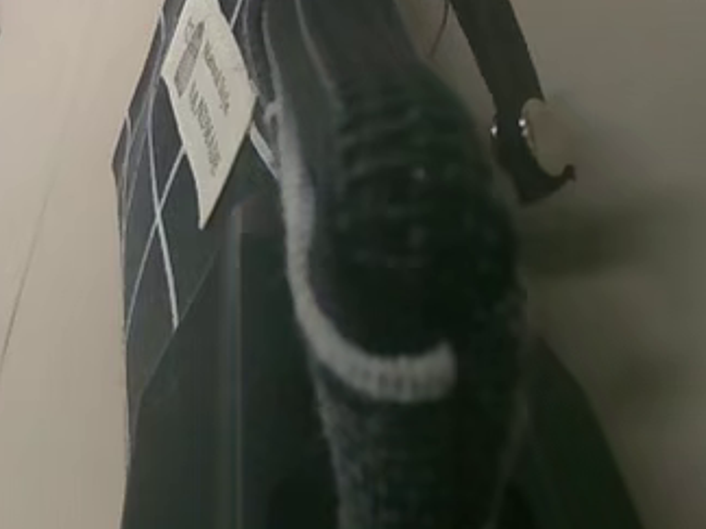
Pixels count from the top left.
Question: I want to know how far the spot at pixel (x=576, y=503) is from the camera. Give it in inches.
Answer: around 2.7 in

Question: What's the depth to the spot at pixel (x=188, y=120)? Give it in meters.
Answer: around 0.130 m

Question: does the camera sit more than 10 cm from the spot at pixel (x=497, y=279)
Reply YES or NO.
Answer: NO

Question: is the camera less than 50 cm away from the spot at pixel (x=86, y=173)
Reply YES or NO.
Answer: YES

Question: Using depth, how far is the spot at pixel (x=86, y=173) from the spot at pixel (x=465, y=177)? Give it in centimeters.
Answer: around 27.2 cm

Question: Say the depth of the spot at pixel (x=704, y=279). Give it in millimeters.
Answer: around 112 mm

